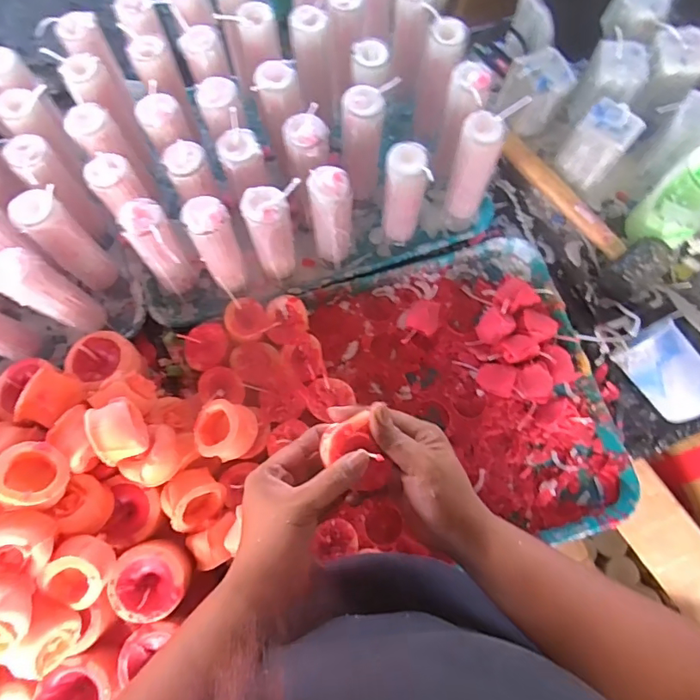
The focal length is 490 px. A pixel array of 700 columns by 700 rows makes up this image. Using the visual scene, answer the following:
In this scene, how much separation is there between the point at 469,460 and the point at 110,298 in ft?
1.531

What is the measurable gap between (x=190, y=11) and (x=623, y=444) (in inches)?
26.85

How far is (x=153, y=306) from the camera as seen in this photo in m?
0.580

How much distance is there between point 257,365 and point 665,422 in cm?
46.9

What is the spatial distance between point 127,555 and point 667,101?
0.785 meters

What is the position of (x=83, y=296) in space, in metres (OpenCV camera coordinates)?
(-0.280, -0.057, 0.513)

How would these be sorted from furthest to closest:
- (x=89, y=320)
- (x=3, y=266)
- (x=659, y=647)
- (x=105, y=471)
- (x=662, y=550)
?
1. (x=662, y=550)
2. (x=89, y=320)
3. (x=105, y=471)
4. (x=3, y=266)
5. (x=659, y=647)

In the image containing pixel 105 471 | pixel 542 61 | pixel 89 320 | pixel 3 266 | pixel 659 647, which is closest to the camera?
pixel 659 647

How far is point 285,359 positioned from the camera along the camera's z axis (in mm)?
528

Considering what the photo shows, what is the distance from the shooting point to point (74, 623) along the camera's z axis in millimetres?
424

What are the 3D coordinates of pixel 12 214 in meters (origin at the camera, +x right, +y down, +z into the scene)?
(-0.314, -0.126, 0.453)

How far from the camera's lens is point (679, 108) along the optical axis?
570 mm

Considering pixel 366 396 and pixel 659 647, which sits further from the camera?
pixel 366 396

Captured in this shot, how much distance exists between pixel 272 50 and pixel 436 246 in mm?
289

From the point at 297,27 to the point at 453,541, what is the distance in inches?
20.63

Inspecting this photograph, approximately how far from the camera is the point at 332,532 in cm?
48.3

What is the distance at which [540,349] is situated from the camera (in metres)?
0.556

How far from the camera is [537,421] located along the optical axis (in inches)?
22.13

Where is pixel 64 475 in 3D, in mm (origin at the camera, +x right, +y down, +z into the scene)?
(-252, 111, 431)

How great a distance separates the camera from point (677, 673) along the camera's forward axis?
0.281 metres

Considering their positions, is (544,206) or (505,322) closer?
(505,322)

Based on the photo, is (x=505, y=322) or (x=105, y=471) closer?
(x=105, y=471)

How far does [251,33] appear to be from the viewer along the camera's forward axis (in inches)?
20.59
